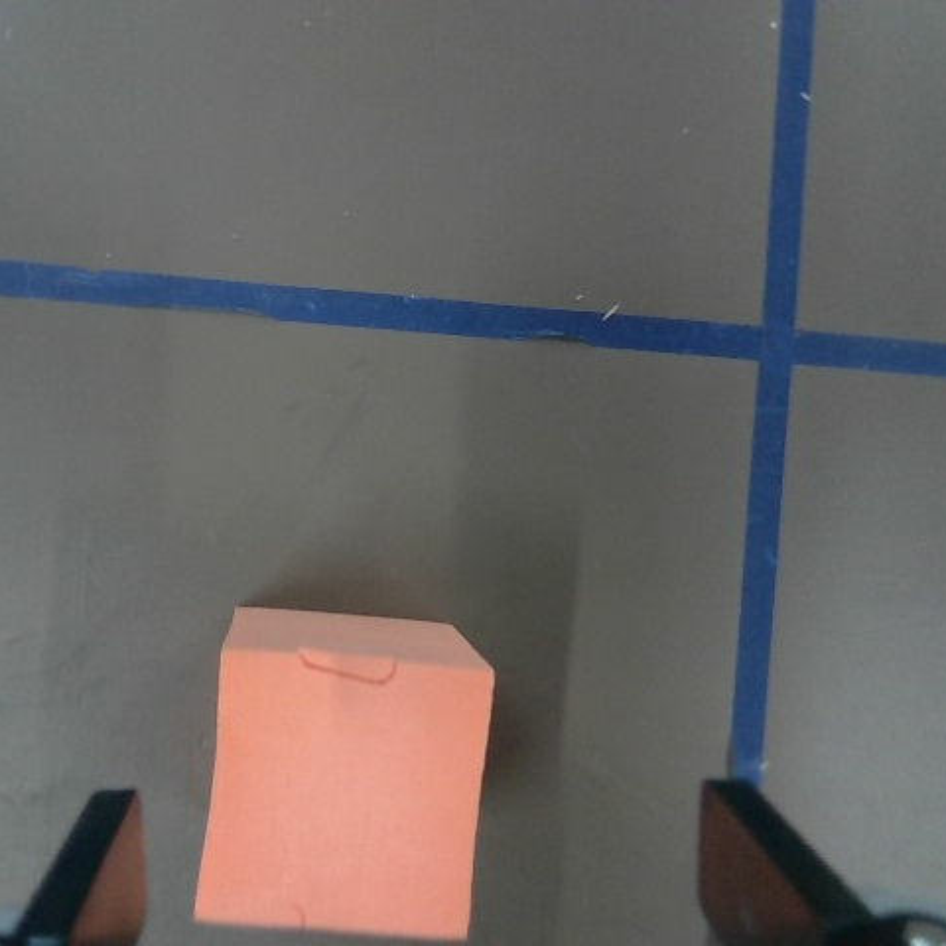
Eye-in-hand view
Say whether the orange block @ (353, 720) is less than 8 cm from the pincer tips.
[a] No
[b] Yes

b

